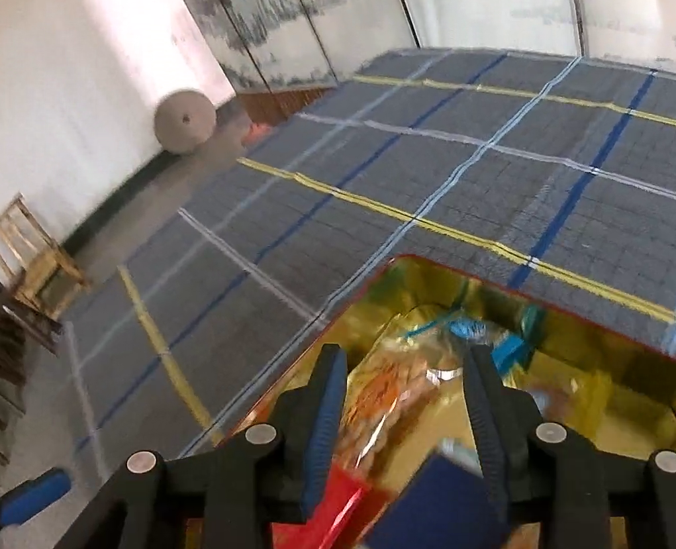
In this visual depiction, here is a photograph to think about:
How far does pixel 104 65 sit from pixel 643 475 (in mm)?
3151

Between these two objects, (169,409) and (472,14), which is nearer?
(169,409)

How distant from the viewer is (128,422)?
300mm

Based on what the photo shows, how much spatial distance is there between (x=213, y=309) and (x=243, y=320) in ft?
0.141

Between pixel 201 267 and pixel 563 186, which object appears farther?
pixel 201 267

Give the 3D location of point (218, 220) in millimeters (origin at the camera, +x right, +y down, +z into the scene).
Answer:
(-137, -59, 450)

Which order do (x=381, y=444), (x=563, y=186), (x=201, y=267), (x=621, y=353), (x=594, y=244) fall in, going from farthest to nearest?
(x=201, y=267) > (x=563, y=186) > (x=594, y=244) > (x=381, y=444) > (x=621, y=353)

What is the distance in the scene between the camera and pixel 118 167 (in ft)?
8.603

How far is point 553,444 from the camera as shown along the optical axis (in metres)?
0.066

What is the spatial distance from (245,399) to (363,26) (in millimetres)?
1279

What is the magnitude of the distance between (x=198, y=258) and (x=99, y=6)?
285.7cm

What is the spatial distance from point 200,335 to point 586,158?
356mm

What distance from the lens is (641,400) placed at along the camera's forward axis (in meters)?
0.151

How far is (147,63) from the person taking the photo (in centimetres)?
242.5

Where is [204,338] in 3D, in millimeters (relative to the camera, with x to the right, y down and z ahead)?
(-113, 54, 327)

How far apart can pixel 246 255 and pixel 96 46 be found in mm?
2839

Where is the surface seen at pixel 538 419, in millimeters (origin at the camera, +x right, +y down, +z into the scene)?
(42, 32, 76)

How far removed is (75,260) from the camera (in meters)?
2.519

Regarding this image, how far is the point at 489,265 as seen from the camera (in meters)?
0.256

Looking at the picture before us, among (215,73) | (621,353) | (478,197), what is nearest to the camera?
(621,353)

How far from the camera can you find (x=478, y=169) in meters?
0.326

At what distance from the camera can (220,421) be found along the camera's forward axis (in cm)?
26.4

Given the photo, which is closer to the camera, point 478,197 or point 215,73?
point 478,197
